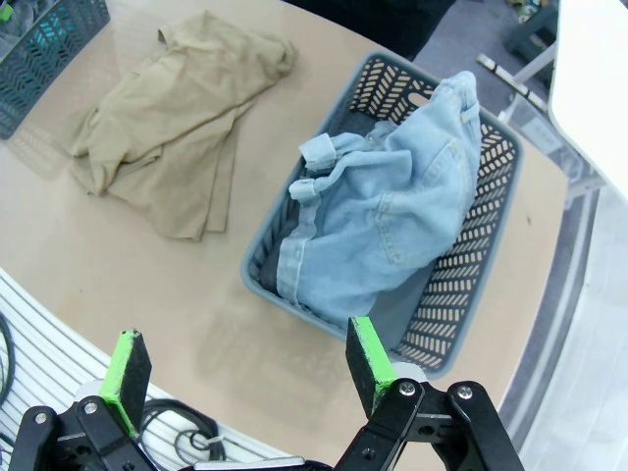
Range to the denim bottoms at column 393, row 216?

32.8 cm

The denim bottoms at column 393, row 216 and point column 348, row 241: distance?

5.1 cm

what depth is point column 376, row 56 at

36.5 cm

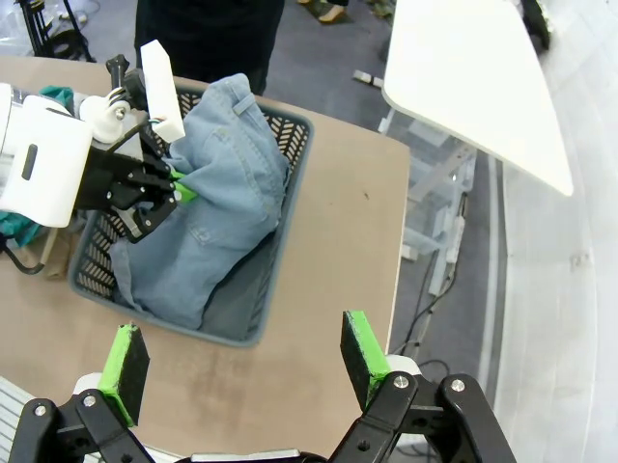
Range to the denim at column 208, row 227?

38.1 cm

The denim at column 208, row 227 and the white table at column 473, row 87: distance?

78.4 cm

what depth is the white table at column 473, row 87 at

79.2 cm

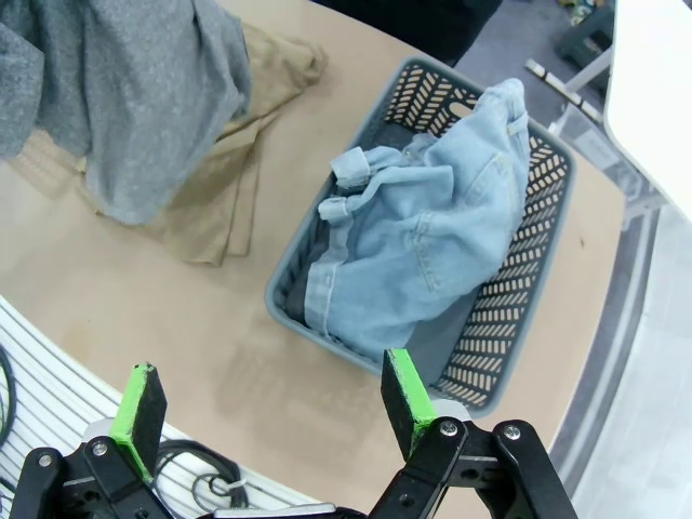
Range to the light blue faded denim garment at column 433, row 239?

33.0 cm

The light blue faded denim garment at column 433, row 239 and point column 627, row 344: distance?

168.6 cm

what depth is point column 619, row 143 at

56.9 cm

